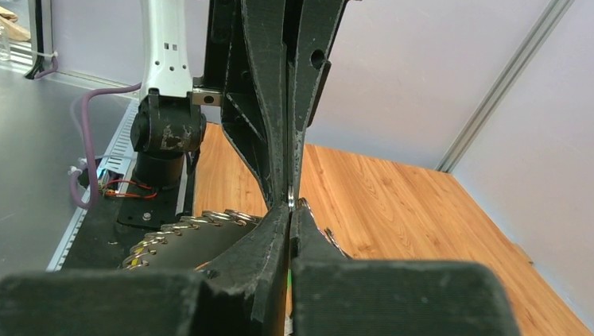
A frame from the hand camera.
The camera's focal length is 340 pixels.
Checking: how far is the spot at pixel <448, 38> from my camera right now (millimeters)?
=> Around 785 mm
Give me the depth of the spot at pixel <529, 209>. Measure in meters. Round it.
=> Around 0.75 m
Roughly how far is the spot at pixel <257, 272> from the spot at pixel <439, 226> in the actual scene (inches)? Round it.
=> Around 28 in
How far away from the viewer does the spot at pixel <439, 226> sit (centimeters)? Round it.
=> Around 71 cm
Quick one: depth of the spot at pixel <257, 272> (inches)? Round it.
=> Around 3 in
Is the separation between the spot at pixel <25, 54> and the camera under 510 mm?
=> No
